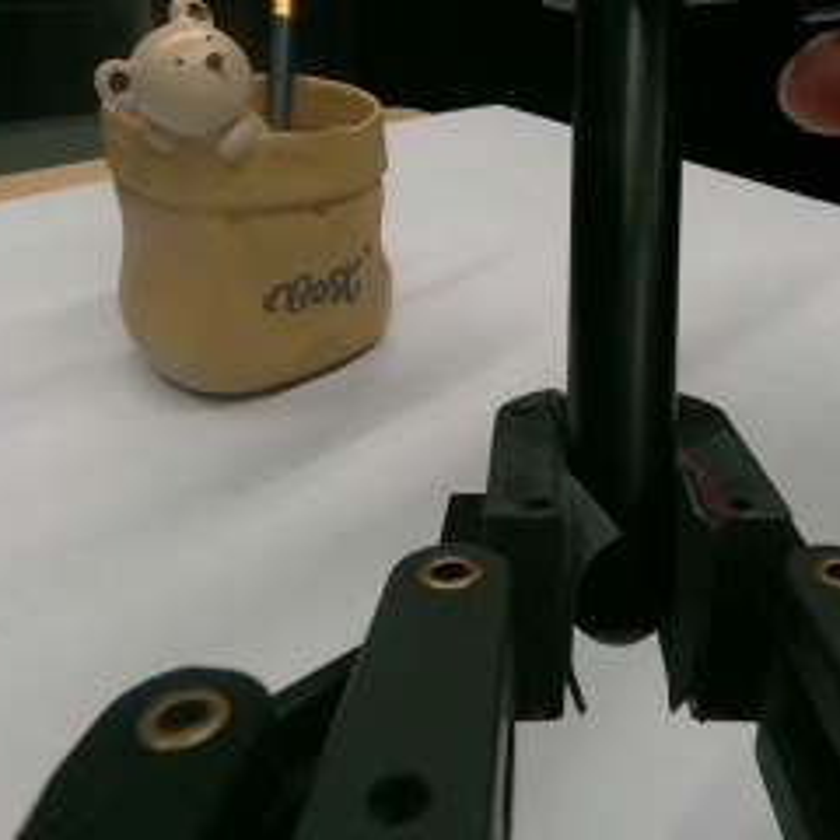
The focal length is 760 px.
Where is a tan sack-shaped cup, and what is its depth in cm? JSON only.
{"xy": [250, 246], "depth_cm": 20.5}
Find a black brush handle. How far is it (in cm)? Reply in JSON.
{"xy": [624, 264], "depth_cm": 7.3}
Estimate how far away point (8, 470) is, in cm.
19.8
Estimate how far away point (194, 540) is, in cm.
18.4
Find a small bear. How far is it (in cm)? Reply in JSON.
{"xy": [173, 82], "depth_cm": 17.3}
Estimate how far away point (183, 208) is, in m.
0.198
